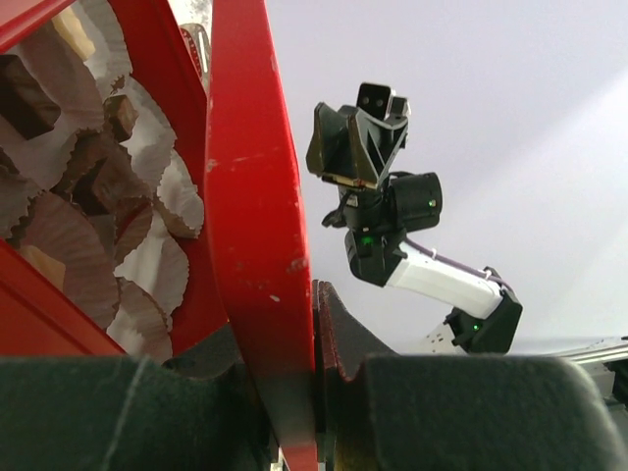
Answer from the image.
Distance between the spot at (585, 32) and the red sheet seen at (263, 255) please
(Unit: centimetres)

96.2cm

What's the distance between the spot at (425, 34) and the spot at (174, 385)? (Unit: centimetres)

84.8cm

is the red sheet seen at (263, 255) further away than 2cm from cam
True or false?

True

